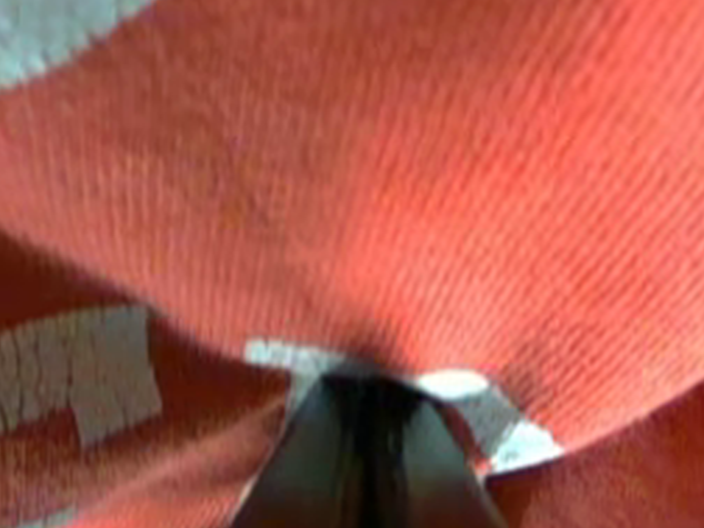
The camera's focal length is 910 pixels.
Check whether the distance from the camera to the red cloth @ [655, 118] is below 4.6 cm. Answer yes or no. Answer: no
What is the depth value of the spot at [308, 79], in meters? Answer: About 0.077 m.
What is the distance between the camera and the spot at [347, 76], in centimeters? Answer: Approximately 7.6 cm.
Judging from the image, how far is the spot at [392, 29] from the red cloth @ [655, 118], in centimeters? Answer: Close to 2.4 cm.
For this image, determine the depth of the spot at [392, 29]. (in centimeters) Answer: About 7.3 cm from the camera.
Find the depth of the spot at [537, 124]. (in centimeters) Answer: About 7.7 cm.
